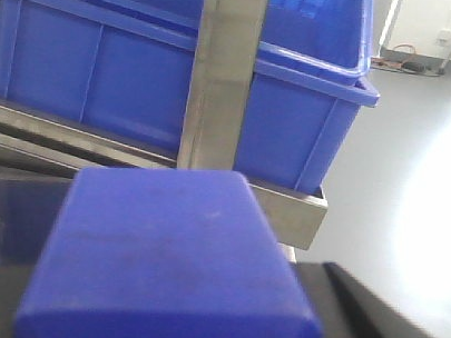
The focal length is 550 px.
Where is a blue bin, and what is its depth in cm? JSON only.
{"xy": [167, 322], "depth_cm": 7.3}
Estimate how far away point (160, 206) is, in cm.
10.2
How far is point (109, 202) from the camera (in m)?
0.10
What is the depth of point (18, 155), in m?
0.69
